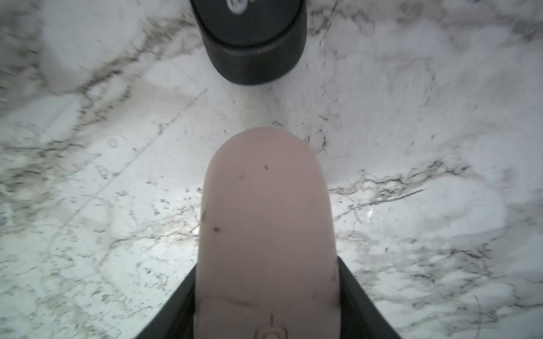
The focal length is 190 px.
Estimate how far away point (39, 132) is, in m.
0.129
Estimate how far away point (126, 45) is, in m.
0.118
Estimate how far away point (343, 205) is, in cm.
14.3
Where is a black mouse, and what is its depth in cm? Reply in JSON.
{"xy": [252, 44], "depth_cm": 9.4}
